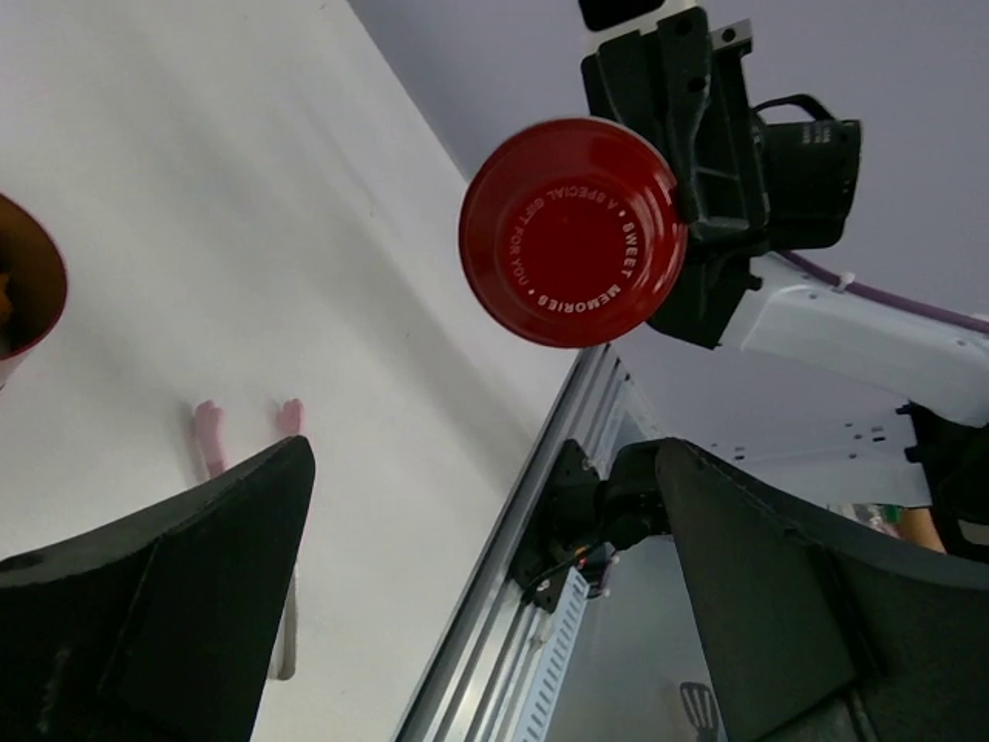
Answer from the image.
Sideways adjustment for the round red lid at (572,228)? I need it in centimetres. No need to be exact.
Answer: Centering the tool tip on the round red lid at (572,228) calls for a sideways translation of 3 centimetres right.
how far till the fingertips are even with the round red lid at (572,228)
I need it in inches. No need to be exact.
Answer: Along the gripper's pointing direction, the round red lid at (572,228) lies ahead of the fingertips by 4 inches.
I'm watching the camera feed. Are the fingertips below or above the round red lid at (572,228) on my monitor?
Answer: The fingertips appear below the round red lid at (572,228) in the image.
